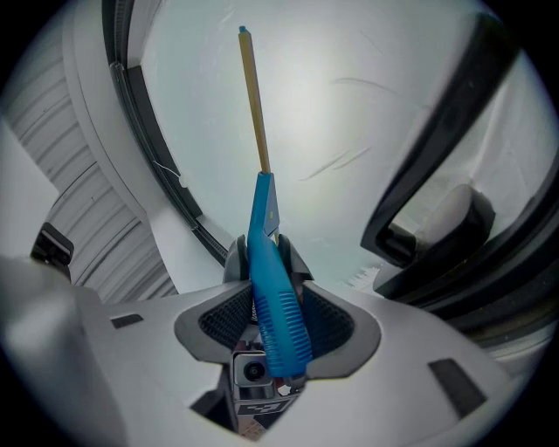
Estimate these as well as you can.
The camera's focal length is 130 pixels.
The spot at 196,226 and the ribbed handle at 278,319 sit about 71 centimeters from each other.
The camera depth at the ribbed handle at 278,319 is 7 centimeters.
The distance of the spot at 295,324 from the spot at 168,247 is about 91 centimeters.
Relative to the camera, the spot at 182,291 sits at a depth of 49 centimeters.
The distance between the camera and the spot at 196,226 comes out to 64 centimeters.
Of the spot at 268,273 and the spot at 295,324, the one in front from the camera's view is the spot at 295,324.
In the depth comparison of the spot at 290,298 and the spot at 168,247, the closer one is the spot at 290,298.
